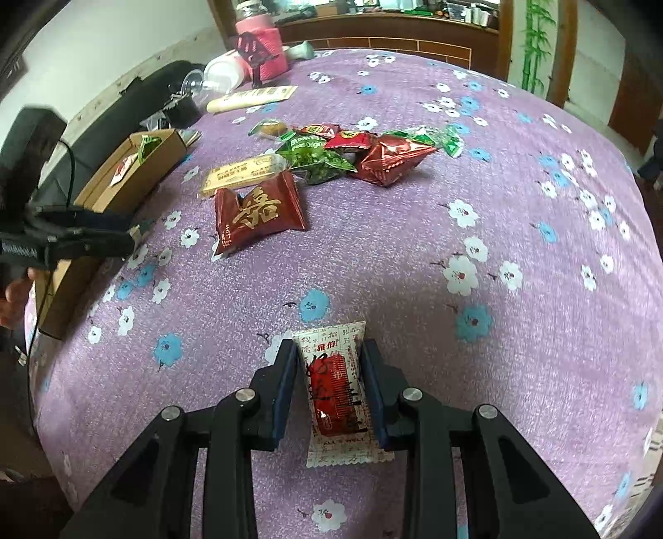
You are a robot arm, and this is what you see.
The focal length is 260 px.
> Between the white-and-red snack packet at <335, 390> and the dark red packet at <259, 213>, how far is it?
roughly 11.3 cm
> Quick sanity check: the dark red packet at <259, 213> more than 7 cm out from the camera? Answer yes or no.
yes
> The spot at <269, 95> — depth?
It's roughly 28.6 cm from the lens.
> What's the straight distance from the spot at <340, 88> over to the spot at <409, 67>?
I get 13.0 cm.
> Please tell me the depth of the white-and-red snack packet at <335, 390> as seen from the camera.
It's 9.8 cm away.
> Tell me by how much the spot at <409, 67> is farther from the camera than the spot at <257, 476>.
It's 18.0 cm deeper.
